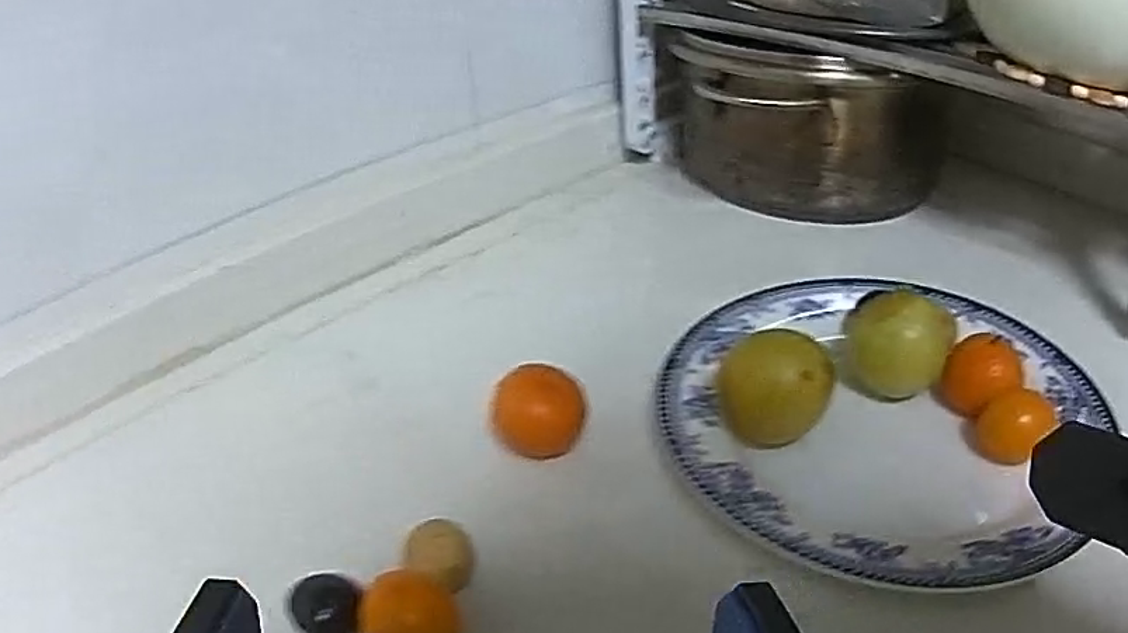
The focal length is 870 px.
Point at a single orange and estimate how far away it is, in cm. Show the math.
Pixel: (540, 409)
Edges: (488, 411), (587, 411)
Span in the image = 587 - 488 = 99 px
Real span ≈ 4.1 cm
Distance from the camera = focal length * real span / span in the image = 870 * 4.1 / 99 = 36.0 cm
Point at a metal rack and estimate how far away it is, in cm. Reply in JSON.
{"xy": [947, 55], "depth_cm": 42.2}
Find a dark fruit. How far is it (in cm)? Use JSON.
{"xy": [322, 609], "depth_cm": 28.1}
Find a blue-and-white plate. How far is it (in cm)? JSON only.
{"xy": [863, 546], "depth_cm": 29.0}
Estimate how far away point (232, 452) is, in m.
0.389
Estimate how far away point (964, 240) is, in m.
0.495
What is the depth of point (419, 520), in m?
0.343
